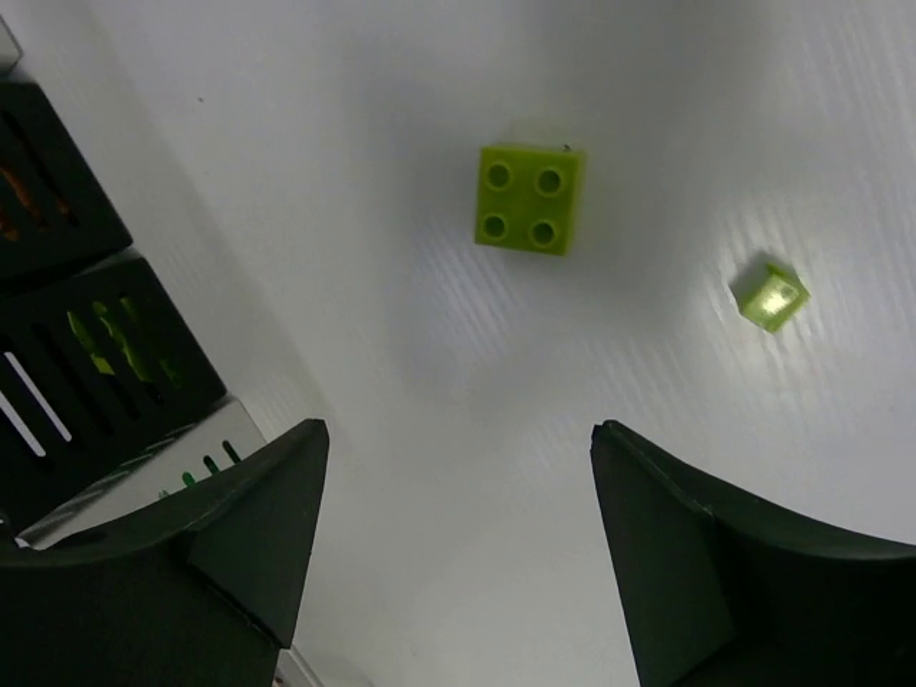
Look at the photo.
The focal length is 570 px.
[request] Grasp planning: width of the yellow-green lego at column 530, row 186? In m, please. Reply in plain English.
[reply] Around 0.031 metres, I'd say.
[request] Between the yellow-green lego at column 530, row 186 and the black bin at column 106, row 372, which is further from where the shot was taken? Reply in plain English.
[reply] The black bin.
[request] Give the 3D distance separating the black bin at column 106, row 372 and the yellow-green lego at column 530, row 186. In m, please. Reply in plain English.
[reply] Best guess: 0.185 metres.
